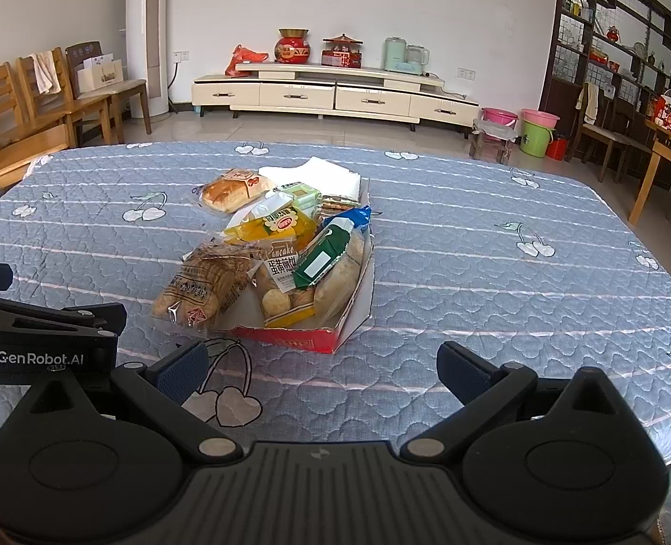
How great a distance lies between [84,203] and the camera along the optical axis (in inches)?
14.94

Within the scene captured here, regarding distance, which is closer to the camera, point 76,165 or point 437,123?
point 76,165

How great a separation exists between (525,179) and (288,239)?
1.720ft

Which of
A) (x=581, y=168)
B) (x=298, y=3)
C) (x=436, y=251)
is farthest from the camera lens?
(x=581, y=168)

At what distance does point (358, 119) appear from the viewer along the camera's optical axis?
2.545 m

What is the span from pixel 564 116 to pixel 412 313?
311.6 cm

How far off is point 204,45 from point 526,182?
2.660 meters

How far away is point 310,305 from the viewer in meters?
0.244

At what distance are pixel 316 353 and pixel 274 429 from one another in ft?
0.208

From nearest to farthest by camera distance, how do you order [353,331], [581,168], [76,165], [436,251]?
[353,331] < [436,251] < [76,165] < [581,168]

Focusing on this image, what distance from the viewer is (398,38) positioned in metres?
2.154

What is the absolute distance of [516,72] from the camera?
2234 millimetres

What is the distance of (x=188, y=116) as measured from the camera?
2.443m

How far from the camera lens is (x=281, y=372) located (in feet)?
0.712

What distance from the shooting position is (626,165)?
2254 mm

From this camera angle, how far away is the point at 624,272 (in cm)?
36.4

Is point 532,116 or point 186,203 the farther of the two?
point 532,116

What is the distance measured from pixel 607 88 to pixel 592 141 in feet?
1.984

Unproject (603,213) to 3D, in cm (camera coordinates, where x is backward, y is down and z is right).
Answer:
(-52.2, -10.4, 50.3)

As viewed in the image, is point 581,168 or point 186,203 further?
point 581,168

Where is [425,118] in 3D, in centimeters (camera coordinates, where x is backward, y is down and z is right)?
(-236.8, -111.1, 66.1)

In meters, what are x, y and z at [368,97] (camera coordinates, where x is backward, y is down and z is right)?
(-2.290, -1.220, 0.239)

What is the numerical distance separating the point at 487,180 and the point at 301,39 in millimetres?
2236
